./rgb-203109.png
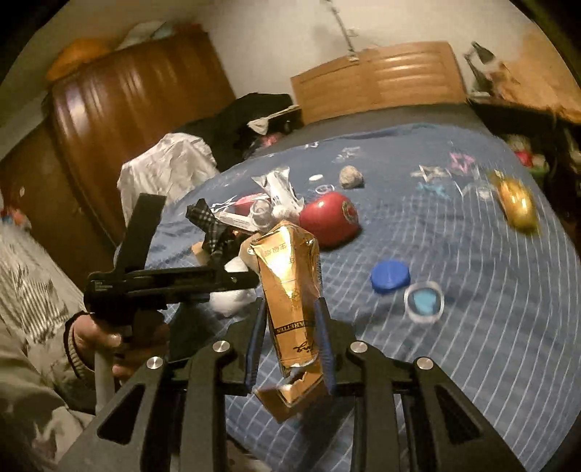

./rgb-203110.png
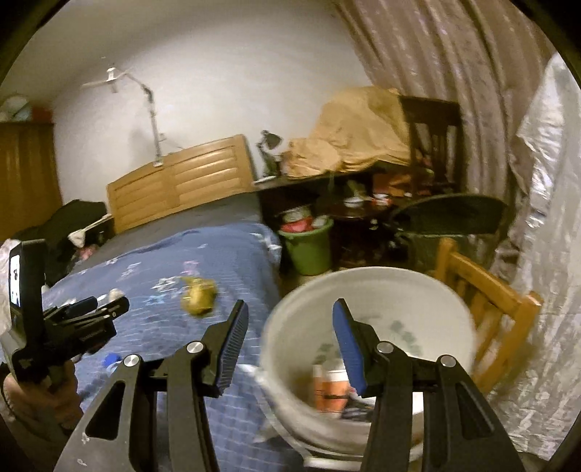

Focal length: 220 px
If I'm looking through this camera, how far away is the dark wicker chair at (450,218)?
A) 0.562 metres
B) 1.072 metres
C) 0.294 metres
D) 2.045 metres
A)
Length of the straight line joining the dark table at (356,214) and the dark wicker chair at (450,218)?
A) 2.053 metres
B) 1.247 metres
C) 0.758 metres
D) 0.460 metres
D)
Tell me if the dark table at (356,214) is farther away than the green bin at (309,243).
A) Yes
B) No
B)
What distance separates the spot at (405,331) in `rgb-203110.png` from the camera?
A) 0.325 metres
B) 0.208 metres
A)
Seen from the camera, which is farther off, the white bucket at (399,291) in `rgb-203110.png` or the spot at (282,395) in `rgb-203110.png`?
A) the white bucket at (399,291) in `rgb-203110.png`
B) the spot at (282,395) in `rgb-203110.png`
A)
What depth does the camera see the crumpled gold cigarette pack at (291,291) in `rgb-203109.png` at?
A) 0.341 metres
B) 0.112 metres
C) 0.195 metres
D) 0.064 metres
B)
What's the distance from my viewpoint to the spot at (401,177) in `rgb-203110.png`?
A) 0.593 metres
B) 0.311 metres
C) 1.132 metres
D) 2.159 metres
C)
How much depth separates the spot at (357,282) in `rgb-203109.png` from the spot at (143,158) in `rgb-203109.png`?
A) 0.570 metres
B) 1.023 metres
B)
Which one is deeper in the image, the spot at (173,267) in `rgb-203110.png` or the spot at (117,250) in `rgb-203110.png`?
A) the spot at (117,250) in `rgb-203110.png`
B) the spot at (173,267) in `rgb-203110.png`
A)
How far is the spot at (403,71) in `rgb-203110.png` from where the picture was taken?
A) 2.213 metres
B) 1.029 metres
B)
